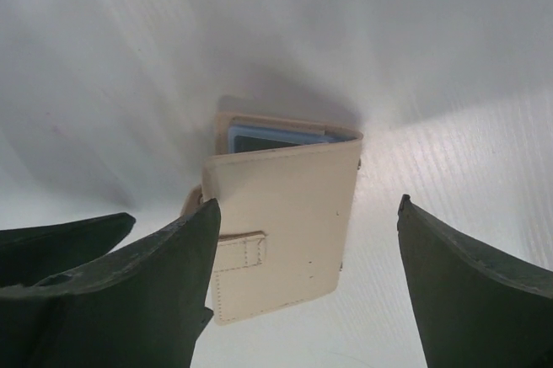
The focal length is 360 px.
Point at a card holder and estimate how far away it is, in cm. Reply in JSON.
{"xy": [282, 189], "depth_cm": 17.1}
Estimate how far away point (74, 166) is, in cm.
24.1
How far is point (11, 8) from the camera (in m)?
0.193
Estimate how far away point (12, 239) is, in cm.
19.3
